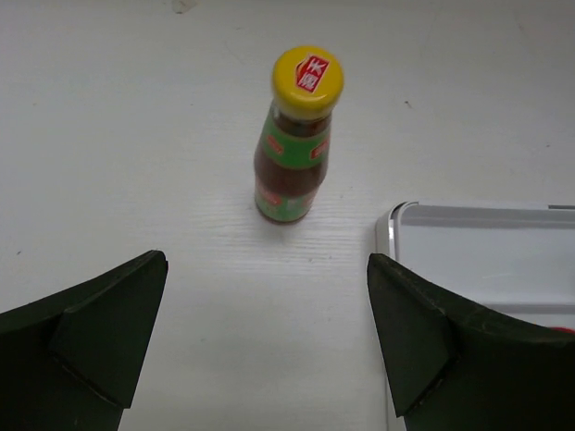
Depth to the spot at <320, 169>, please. 0.234 m
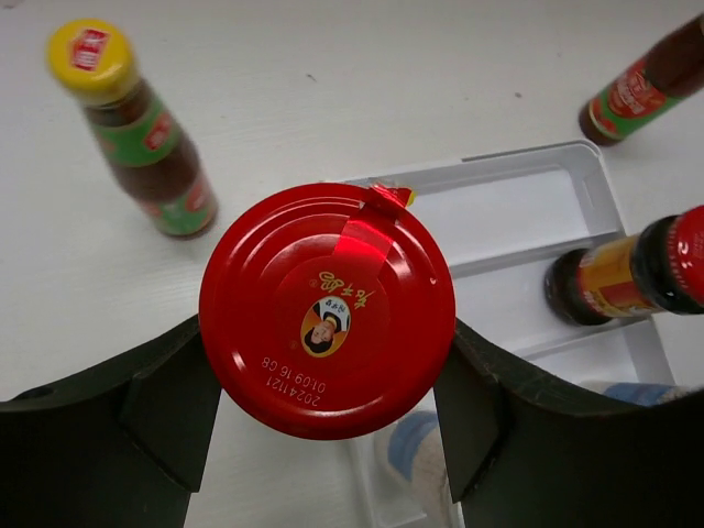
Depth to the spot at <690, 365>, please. 0.389 m
